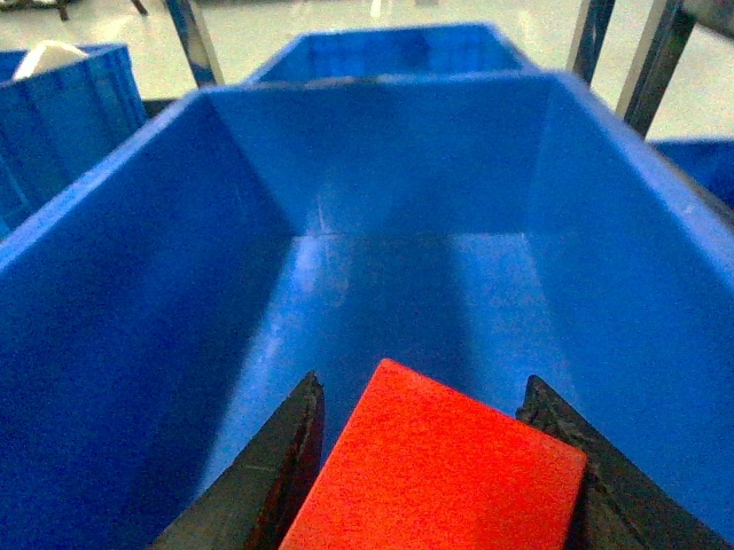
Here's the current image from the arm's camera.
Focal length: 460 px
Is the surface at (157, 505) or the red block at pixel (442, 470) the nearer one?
red block at pixel (442, 470)
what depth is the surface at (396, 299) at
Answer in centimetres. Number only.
43.9
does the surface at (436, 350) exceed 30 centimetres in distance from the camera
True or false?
True.
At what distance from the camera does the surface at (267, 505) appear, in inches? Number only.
2.5
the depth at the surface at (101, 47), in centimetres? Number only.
76.1
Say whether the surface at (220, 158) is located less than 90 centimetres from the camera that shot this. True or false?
True.
